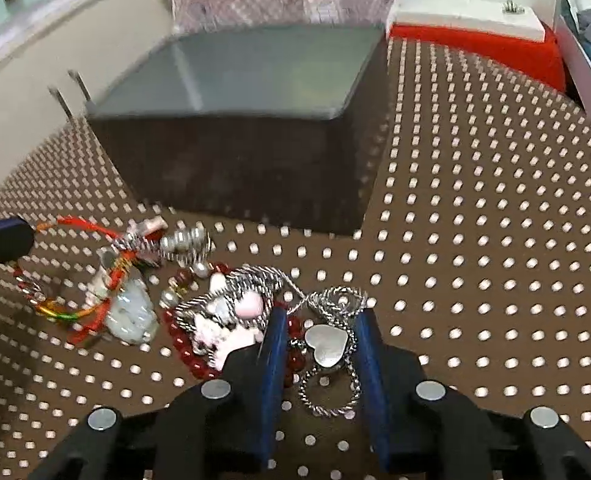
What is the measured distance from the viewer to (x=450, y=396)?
2.83 inches

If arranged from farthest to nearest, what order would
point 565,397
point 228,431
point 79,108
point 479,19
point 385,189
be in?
point 479,19 > point 79,108 > point 385,189 > point 565,397 > point 228,431

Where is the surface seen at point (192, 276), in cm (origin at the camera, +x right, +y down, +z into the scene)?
(-5.0, 1.8, 17.9)

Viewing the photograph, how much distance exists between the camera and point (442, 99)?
233 millimetres

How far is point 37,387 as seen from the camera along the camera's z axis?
152mm

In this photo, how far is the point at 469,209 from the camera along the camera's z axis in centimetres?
17.3

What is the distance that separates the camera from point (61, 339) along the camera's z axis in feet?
0.553

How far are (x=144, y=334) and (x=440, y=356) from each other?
0.419 feet

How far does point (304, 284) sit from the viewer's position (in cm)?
16.6

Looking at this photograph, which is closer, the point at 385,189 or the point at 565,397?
the point at 565,397

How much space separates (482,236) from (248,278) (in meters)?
0.110

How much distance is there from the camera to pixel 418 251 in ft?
0.539

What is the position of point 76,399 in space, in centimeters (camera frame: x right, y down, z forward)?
(-10.5, 7.6, 14.6)

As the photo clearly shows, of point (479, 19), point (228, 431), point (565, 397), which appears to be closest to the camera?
point (228, 431)

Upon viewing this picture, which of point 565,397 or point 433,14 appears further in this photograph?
point 433,14

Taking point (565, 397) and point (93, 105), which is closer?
point (565, 397)

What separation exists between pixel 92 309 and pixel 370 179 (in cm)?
15.3

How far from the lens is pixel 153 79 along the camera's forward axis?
17.8cm

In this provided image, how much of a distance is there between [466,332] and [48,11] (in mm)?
1054

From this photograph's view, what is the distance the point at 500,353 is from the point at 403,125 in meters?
0.151

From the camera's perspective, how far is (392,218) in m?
0.179

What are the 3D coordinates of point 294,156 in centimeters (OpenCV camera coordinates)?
(-0.1, -3.3, 14.6)

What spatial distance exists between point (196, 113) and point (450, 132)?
151mm
